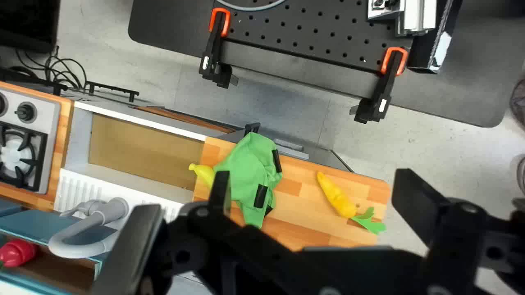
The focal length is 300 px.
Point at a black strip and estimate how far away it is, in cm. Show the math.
Pixel: (261, 189)
Edges: (257, 207), (263, 185)
Size in pixels = sqrt((263 - 257)^2 + (207 - 185)^2) = 23 px
Real size: about 4.5 cm
Distance = focal length * real size / size in pixels = 300 * 4.5 / 23 = 58.7 cm
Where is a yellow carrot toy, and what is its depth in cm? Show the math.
Pixel: (339, 201)
Edges: (316, 175), (353, 216)
Size in pixels = sqrt((353 - 316)^2 + (216 - 175)^2) = 55 px
Real size: about 10.3 cm
Distance = focal length * real size / size in pixels = 300 * 10.3 / 55 = 56.2 cm
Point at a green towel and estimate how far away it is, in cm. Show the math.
Pixel: (248, 163)
Edges: (237, 144), (274, 206)
Size in pixels = sqrt((274 - 237)^2 + (206 - 144)^2) = 72 px
Real size: about 14.7 cm
Distance = focal length * real size / size in pixels = 300 * 14.7 / 72 = 61.2 cm
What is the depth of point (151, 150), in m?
0.774
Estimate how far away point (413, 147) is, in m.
1.112
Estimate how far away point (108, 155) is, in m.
0.792
